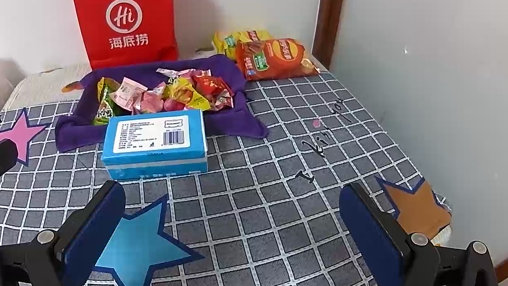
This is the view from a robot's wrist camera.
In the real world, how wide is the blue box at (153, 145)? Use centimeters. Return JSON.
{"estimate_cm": 9.8}
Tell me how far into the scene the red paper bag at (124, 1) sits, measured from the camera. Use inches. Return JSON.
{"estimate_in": 18.6}
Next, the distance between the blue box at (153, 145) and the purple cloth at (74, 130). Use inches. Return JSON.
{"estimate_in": 6.9}
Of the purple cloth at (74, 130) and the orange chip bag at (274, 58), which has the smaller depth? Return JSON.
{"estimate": "purple cloth"}
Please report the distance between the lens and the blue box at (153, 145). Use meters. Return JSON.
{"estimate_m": 0.342}
